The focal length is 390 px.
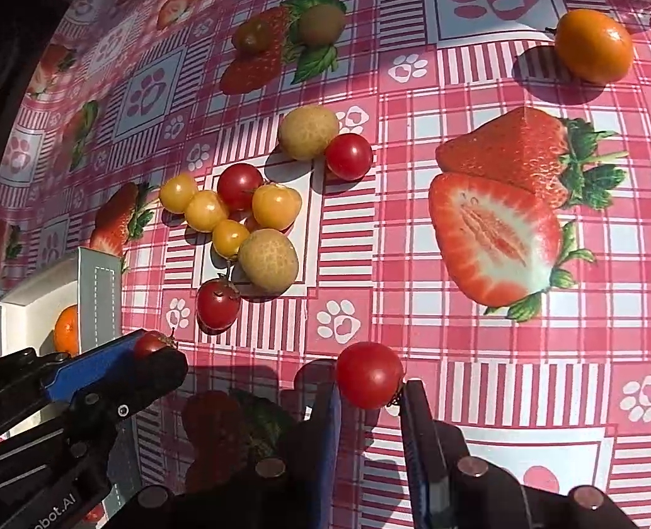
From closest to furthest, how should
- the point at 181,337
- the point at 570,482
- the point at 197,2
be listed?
the point at 570,482 → the point at 181,337 → the point at 197,2

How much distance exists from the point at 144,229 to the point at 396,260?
167 mm

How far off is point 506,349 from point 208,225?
0.486 ft

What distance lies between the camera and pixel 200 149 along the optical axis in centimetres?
22.3

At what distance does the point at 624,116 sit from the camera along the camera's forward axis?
0.122 meters

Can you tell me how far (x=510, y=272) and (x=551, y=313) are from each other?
0.022 metres

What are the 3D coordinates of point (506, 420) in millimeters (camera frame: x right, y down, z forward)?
(66, 57, 124)

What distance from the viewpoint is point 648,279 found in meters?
0.110

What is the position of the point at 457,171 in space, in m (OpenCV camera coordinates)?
(0.054, -0.039, 0.151)

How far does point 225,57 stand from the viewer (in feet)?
0.766

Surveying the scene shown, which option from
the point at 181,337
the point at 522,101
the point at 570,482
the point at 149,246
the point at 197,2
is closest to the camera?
the point at 570,482

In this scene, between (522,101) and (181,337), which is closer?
(522,101)

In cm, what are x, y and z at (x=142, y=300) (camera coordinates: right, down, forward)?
(-11.4, 2.0, 22.3)

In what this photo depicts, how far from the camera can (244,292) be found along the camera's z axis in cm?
18.8

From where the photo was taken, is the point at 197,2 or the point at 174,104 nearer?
the point at 174,104

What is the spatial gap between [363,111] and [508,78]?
7.1 cm

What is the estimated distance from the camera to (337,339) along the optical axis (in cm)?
16.2

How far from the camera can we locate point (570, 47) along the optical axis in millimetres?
117

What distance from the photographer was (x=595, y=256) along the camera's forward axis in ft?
0.398

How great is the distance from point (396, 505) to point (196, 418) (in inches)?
4.47

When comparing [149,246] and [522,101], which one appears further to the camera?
[149,246]

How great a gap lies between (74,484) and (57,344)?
6.54 inches

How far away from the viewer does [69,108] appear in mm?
355
